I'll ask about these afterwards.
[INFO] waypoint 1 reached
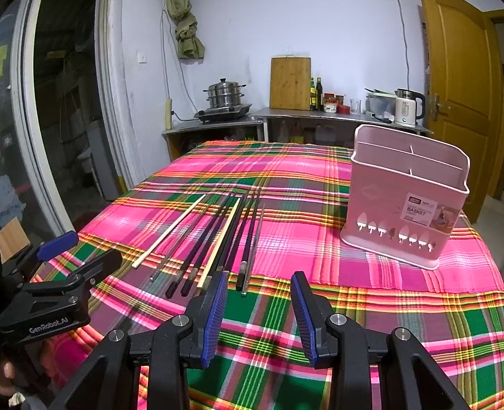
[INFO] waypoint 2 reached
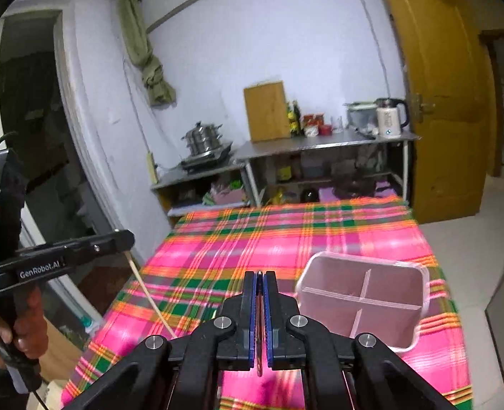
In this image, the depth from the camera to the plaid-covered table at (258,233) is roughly fifty-eight centimetres.
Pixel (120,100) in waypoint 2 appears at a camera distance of one hundred twenty-one centimetres.
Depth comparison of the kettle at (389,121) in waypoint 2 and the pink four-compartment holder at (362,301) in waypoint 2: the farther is the kettle.
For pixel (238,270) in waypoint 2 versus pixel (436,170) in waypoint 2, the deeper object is pixel (436,170) in waypoint 2.
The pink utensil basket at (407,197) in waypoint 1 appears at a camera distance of nineteen centimetres.
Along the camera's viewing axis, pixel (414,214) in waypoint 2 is one hundred twenty-nine centimetres out.
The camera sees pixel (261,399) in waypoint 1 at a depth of eleven centimetres.
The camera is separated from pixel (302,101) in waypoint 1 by one hundred forty-nine centimetres.
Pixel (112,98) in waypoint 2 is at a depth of one hundred fifteen centimetres.
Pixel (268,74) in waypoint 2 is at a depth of one hundred forty-three centimetres.
